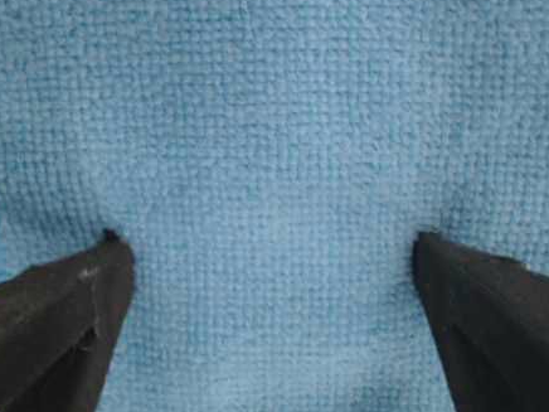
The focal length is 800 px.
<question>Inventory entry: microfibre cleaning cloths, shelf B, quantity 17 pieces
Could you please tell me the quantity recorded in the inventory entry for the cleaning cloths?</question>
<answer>17 pieces</answer>
<question>Distance from the towel @ x=283, y=85 to point x=276, y=188, in centimetres? No need to be exact. Leave out the unit.</question>
<answer>2</answer>
<question>Report the depth value at point x=374, y=76. Answer in centimetres. No need to be exact. Leave out the unit.</question>
<answer>15</answer>
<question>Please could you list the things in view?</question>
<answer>A blue towel and two gripper fingers</answer>
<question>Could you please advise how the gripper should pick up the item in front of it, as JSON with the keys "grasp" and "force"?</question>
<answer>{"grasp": "pinch a fold of the fabric between the two fingers", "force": "gentle but firm enough that it does not slip"}</answer>
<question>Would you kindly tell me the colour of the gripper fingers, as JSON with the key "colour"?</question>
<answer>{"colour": "black"}</answer>
